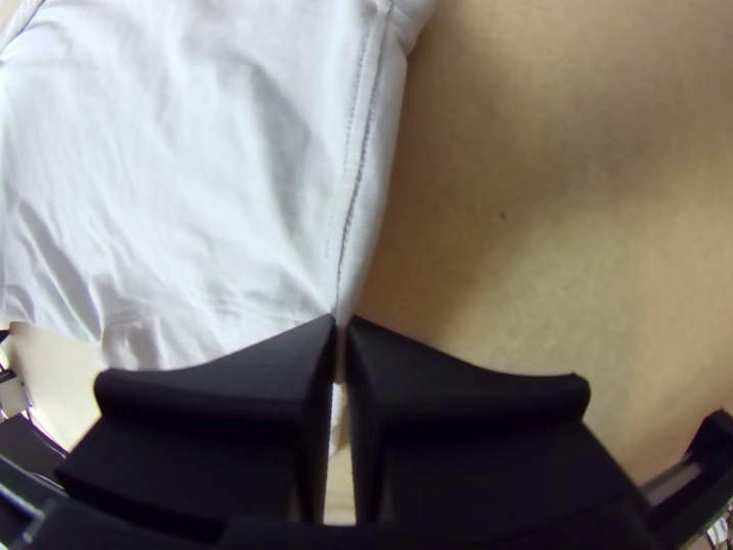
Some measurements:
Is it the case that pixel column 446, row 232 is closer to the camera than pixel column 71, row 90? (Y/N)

Y.

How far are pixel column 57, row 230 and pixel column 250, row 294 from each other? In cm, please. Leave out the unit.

21.3

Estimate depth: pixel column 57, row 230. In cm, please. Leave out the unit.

21.4

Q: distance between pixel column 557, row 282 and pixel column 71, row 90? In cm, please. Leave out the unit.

36.9

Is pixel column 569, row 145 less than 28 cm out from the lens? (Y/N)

Y.

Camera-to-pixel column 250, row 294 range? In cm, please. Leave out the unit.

17.8

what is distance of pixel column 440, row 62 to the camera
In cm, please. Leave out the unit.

13.5

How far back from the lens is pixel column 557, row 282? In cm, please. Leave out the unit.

14.8

